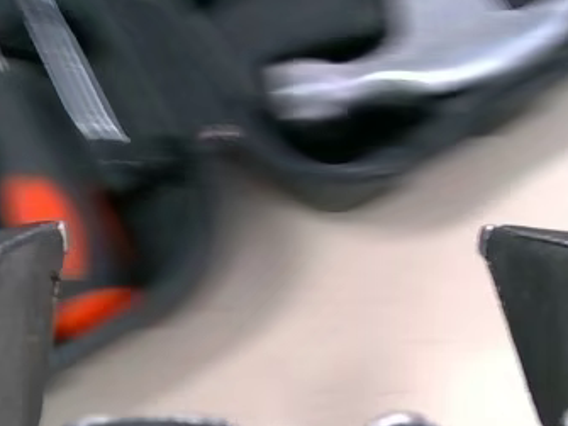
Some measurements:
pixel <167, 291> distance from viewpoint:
7in
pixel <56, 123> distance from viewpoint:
7in
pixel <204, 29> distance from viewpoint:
7in
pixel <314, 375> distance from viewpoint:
7in
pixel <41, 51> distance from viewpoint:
8in
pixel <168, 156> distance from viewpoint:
7in
